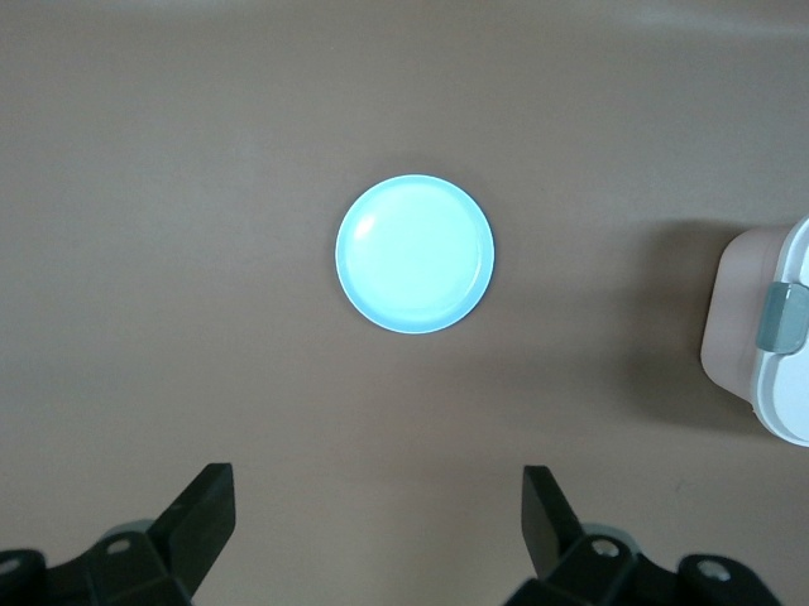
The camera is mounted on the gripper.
### how far do the fingers have to go forward to get to the empty blue plate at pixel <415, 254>
(in inches) Round it.
17

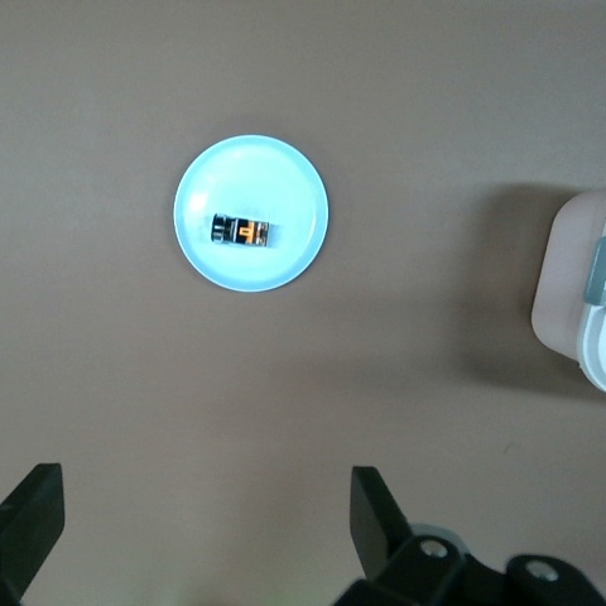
### how far do the fingers have to go forward to get to the switch at pixel <245, 232>
(in inches) Round it.
17

